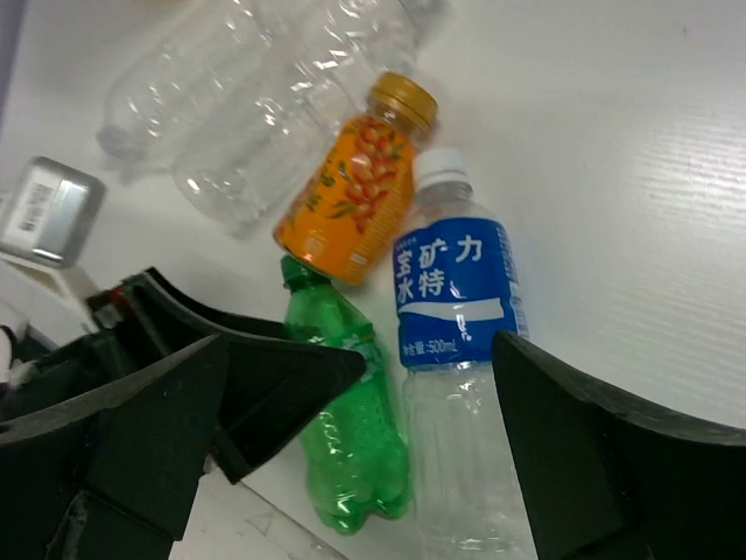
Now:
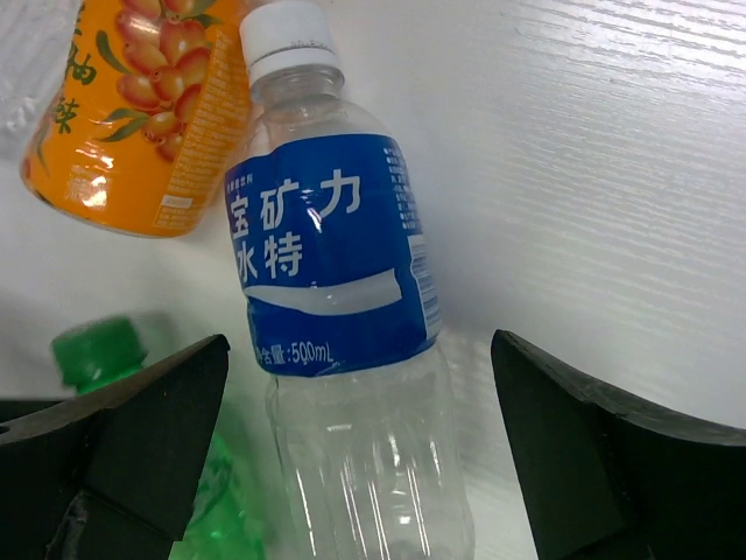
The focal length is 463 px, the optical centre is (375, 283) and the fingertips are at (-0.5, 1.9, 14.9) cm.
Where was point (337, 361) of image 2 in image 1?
[459, 351]
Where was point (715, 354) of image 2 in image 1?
out of view
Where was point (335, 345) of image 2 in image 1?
[458, 341]
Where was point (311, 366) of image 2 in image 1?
[441, 356]
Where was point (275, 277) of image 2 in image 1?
[425, 296]
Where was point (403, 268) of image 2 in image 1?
[505, 299]
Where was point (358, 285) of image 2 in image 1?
[476, 304]
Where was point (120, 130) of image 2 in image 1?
[339, 212]
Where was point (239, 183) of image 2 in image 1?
[406, 243]
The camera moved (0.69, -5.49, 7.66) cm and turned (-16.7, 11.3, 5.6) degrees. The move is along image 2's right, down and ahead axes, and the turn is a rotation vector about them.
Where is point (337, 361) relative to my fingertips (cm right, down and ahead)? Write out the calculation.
Match in image 1: (459, 351)
Lens distortion: small
With the camera's turn undone = (459, 351) rotated by (16.7, -11.3, -5.6) degrees = (366, 211)
Parallax in y = 211 - 361 = -150 px
Pixels from centre = 211 - 283 = -72 px
Depth = (focal length * move down - pixels from centre * move ahead) / parallax = (463 * (-5.49) - (-72) * 7.66) / (-150) = (-2541.87 - (-551.52)) / (-150) = -1990.35 / (-150) = 13.3 cm
Right of the camera = (x - centre x) * depth / focal length = (337 - 375) * 13.3 / 463 = -1.1 cm
Down from the camera = (y - centre y) * depth / focal length = (361 - 283) * 13.3 / 463 = 2.2 cm
Offset = (right, down, depth) - fingertips = (-1.1, 2.2, 13.3) - (-0.5, 1.9, 14.9) = (-0.6, 0.3, -1.6) cm
Between the fingers? maybe
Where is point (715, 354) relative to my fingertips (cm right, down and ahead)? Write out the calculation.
Match in image 1: out of view, so can't triangulate
Depth by eye: about 16.1 cm
Right of the camera: about 12.0 cm
Down from the camera: about 2.5 cm
Offset = (right, down, depth) - fingertips = (12.0, 2.5, 16.1) - (-0.5, 1.9, 14.9) = (12.5, 0.6, 1.2) cm
Between the fingers? no
